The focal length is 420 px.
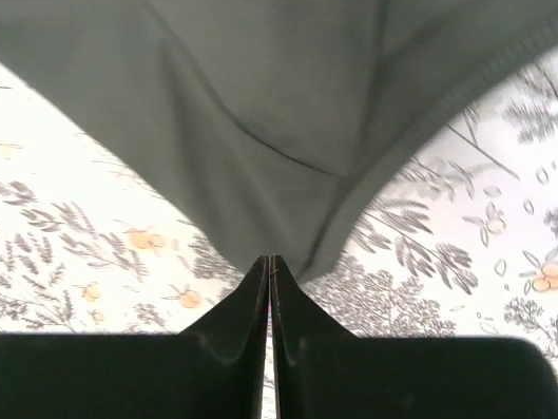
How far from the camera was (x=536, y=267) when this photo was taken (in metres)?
0.201

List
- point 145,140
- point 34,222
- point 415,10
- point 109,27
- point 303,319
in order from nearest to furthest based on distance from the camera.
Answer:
1. point 303,319
2. point 415,10
3. point 109,27
4. point 145,140
5. point 34,222

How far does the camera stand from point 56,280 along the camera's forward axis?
0.267 m

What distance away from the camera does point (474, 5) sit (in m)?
0.157

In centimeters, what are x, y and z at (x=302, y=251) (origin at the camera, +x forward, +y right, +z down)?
(21.4, 1.2, 2.2)

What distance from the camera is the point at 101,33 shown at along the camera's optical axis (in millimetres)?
189

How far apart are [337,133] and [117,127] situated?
110mm

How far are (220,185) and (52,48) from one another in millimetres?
104

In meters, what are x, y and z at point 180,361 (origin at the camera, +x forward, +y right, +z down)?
(0.032, -0.008, 0.012)

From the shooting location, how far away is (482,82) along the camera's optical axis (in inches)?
6.59

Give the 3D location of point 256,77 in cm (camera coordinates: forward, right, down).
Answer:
(18.5, -1.0, -5.9)

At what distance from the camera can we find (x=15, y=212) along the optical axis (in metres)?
0.247

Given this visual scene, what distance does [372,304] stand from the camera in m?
0.229

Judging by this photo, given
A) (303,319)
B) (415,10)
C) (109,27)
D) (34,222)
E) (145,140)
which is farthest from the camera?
(34,222)

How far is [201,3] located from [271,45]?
0.113 ft

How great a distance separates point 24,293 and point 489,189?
29.3 centimetres

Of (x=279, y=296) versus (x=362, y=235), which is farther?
(x=362, y=235)

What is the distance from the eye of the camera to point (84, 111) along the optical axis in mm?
208

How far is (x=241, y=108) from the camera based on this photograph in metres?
0.193

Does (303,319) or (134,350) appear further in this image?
(303,319)

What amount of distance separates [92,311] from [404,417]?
0.931ft

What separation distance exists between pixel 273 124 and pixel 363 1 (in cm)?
6.3

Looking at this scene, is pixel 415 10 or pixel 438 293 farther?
pixel 438 293
